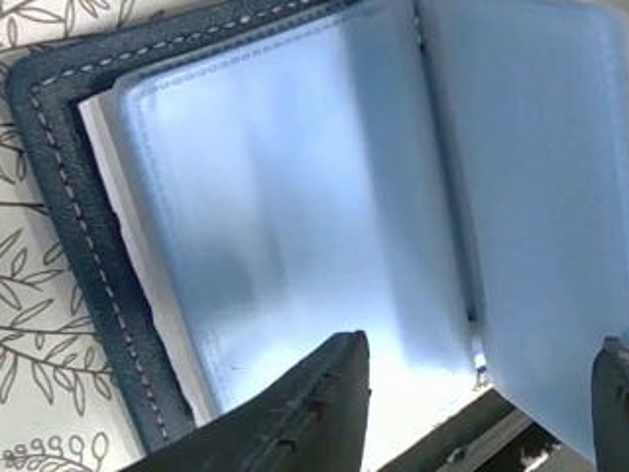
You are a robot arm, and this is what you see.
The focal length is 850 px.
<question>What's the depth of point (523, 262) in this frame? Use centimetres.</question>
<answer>16.0 cm</answer>
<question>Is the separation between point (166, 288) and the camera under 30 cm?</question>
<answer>yes</answer>
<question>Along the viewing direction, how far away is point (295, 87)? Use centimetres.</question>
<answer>14.9 cm</answer>
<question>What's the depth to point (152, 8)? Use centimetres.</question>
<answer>14.3 cm</answer>
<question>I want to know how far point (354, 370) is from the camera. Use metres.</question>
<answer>0.134 m</answer>
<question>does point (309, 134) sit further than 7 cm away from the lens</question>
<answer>yes</answer>
